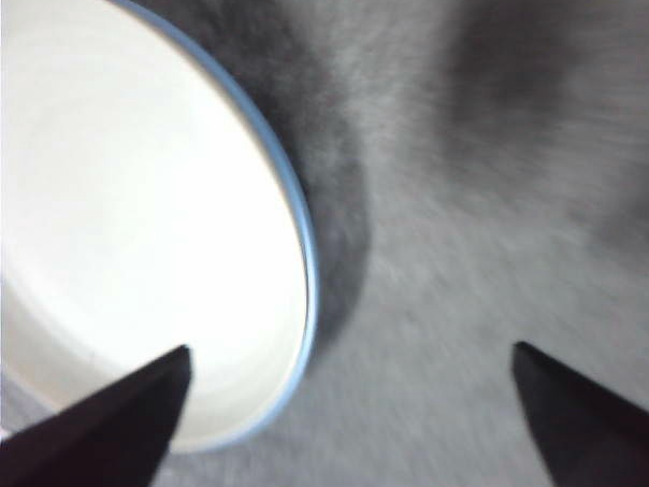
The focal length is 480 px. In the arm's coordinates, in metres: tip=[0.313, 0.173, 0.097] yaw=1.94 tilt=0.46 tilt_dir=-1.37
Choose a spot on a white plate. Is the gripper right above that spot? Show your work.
White plate: at (156, 227)
Spot straight below the gripper: (434, 275)
Gap right in the image ≈ -0.120 m
Gap up in the image ≈ 0.008 m
Image right, in the arm's axes = (cos(yaw), sin(yaw)) = (cos(1.94), sin(1.94)) = (-0.361, 0.933)
Image up, in the arm's axes = (-sin(yaw), cos(yaw)) = (-0.933, -0.361)
Move = gap right · image right + gap up · image up = -0.120 · (-0.361, 0.933) + 0.008 · (-0.933, -0.361) = (0.036, -0.115) m
Goal = tip + move = (0.313, 0.173) + (0.036, -0.115) = (0.349, 0.058) m
Length of the move = √(0.036² + (-0.115)²) = 0.121 m
Lined up (within 0.02 m)? 0.121 ≥ 0.02, so no
